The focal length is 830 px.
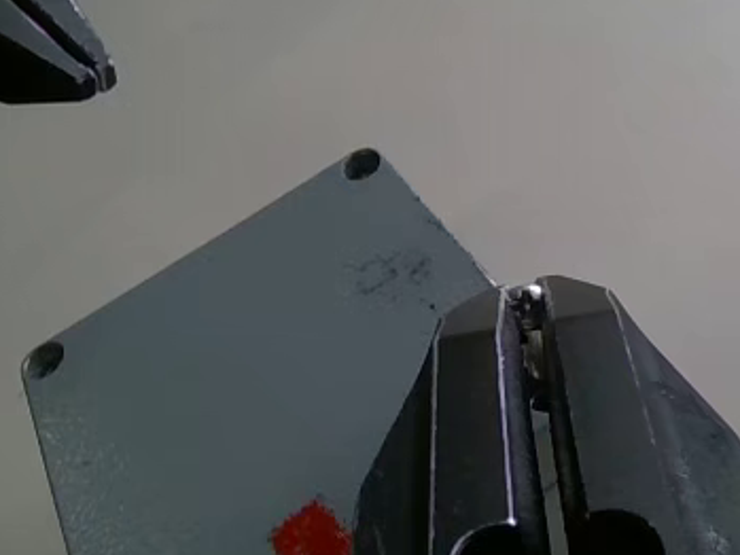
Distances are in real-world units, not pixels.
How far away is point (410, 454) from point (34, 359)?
0.091 metres

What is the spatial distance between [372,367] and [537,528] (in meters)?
0.061

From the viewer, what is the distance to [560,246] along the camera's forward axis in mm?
184

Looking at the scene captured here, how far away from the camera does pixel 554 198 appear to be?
0.193m

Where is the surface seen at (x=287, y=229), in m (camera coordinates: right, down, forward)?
(-0.014, -0.008, 0.147)

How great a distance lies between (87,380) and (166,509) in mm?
30

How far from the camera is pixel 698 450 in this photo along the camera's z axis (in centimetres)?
6.5

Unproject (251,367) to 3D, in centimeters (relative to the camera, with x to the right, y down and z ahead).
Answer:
(-1.8, 1.4, 13.1)

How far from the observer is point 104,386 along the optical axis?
0.455ft

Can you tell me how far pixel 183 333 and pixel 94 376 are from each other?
0.63 inches

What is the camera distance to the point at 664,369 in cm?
7.5

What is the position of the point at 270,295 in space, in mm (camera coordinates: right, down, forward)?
(-16, 3, 140)

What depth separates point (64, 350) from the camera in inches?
5.74

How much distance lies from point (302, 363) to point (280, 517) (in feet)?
0.078

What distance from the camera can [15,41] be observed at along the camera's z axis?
14.3 cm

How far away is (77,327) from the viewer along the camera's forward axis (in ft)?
0.485

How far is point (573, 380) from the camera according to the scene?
0.073m
